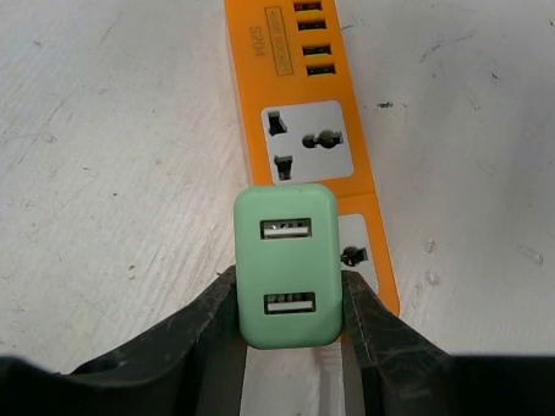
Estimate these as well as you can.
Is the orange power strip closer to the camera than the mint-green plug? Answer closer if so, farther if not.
Farther.
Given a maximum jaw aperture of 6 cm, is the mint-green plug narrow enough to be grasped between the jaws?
Yes.
